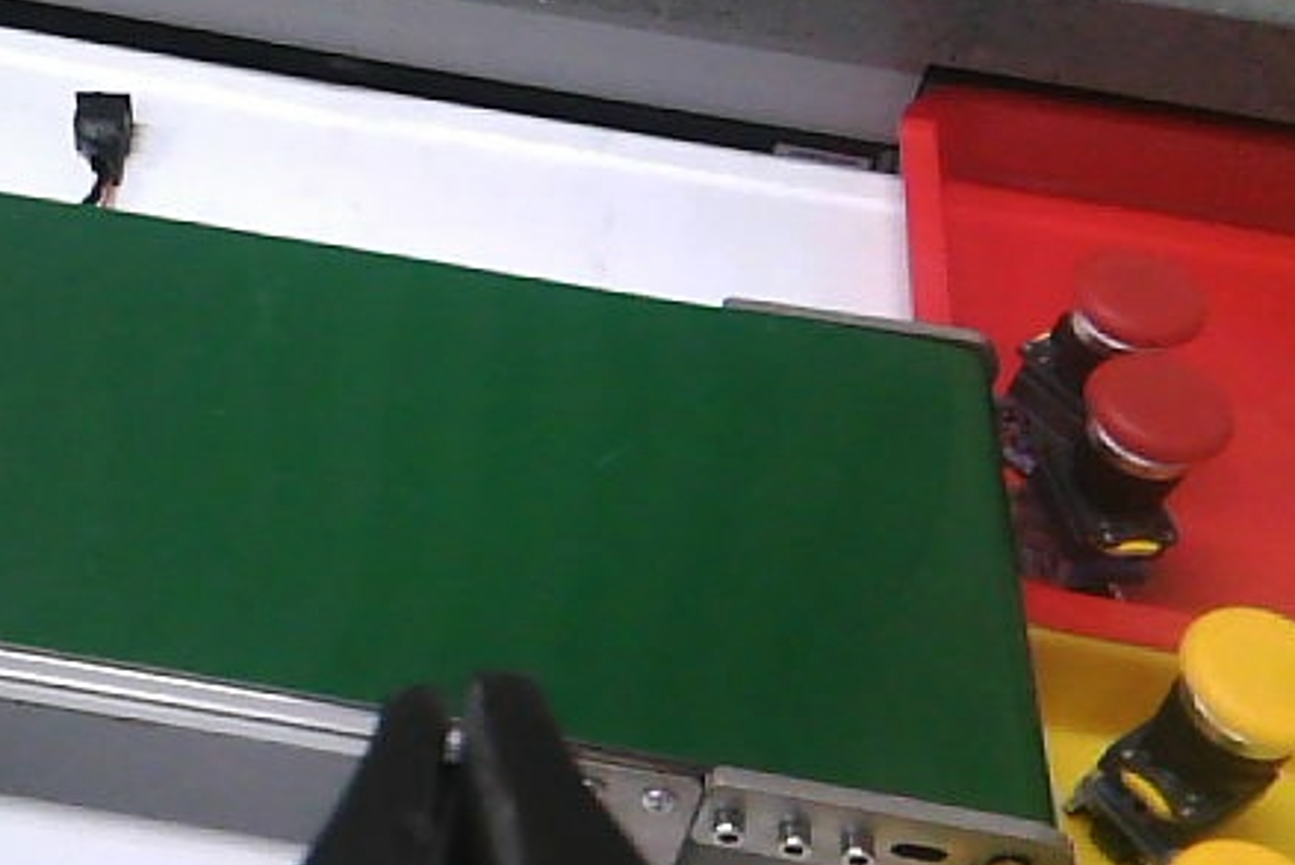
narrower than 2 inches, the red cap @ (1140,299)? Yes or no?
Yes
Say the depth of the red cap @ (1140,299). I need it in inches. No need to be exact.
The red cap @ (1140,299) sits about 17 inches away.
